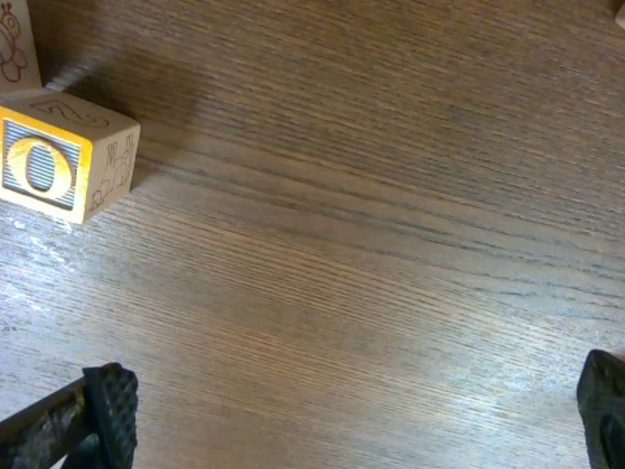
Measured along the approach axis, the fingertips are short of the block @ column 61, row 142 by 5.3 centimeters.
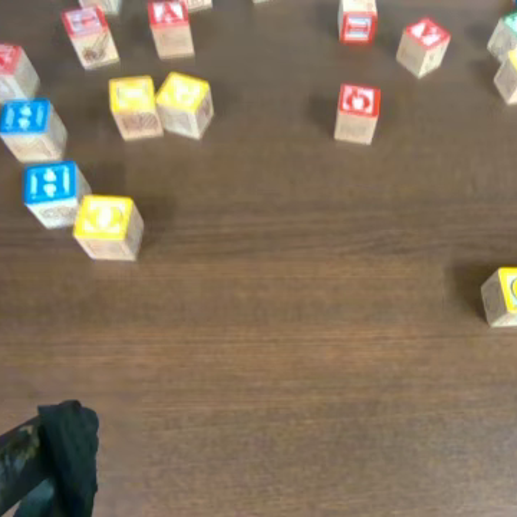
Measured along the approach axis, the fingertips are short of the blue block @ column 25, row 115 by 25.8 centimeters.
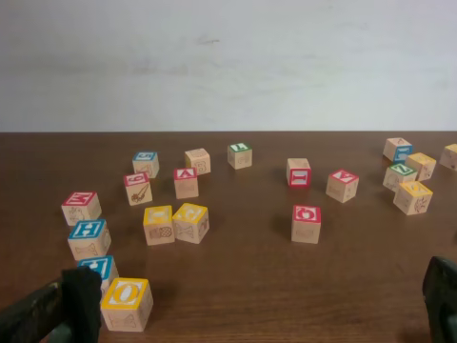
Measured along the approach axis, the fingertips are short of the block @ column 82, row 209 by 23.5 centimeters.
